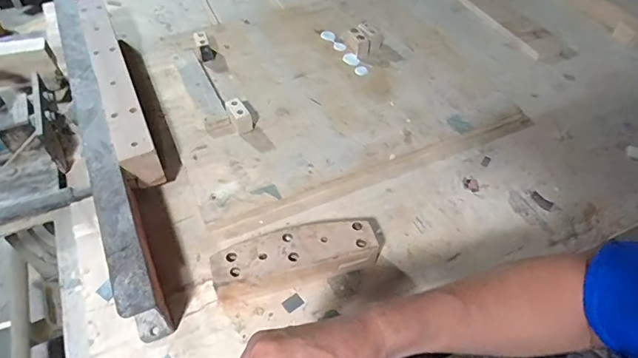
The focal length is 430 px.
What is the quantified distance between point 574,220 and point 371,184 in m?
0.36

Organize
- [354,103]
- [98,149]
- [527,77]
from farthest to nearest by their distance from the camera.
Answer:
[527,77], [354,103], [98,149]

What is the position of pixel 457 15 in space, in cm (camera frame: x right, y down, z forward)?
(37.7, -44.5, 118.5)

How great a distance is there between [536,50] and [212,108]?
2.700ft

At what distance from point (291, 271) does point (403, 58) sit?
0.63 meters

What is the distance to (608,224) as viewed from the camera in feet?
2.50

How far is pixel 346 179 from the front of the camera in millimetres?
805

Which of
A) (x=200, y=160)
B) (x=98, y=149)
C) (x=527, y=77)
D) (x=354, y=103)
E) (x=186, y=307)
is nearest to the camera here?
(x=186, y=307)

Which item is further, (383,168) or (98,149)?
(383,168)

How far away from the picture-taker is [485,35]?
1.15 m

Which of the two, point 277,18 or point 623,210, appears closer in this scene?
point 623,210

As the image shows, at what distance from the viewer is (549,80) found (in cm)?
102.1

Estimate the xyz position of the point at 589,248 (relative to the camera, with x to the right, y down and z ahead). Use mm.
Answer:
(455, 118, 731)

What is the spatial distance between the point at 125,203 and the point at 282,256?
0.818ft

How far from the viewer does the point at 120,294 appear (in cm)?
56.2

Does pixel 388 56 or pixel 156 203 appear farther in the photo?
pixel 388 56

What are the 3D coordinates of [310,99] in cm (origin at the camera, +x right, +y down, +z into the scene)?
(-1.8, -17.2, 93.7)

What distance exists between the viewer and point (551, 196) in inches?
31.64

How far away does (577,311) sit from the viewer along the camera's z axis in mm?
376

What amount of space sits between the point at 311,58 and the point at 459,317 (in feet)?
2.60

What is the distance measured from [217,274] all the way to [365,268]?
23.2 cm

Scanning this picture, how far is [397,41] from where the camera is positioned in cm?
107.4

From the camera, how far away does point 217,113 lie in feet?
2.89
